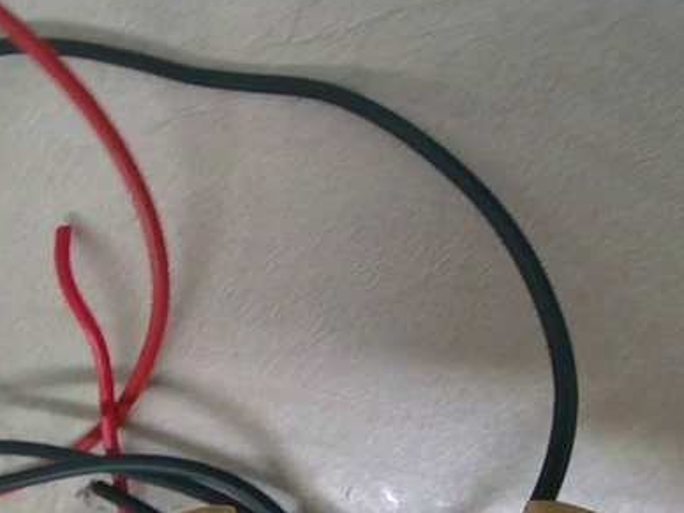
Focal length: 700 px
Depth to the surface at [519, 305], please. ~0.109 m.
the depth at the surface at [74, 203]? ~0.142 m.
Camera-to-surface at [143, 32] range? ~0.128 m.
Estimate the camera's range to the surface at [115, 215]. ~0.139 m.
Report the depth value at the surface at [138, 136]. ~0.133 m.
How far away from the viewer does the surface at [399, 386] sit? ~0.120 m.
